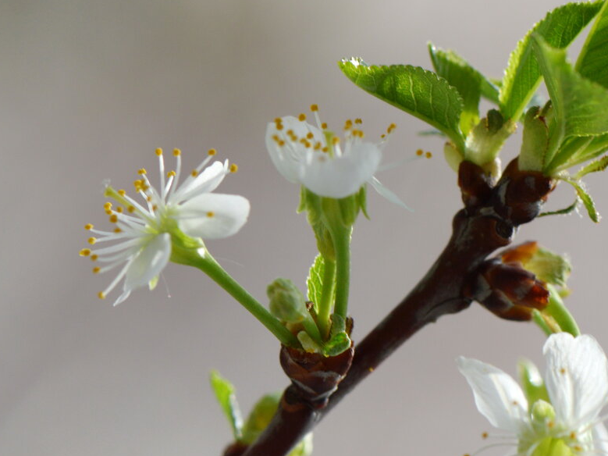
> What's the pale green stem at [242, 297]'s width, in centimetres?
Probably around 0.2 centimetres.
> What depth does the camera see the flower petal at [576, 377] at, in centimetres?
Approximately 15.1 centimetres.
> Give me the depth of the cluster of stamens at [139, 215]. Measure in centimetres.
About 16.5 centimetres.
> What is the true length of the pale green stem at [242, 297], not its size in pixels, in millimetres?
19 millimetres, roughly.
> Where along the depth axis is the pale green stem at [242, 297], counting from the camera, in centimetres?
The depth is 14.3 centimetres.
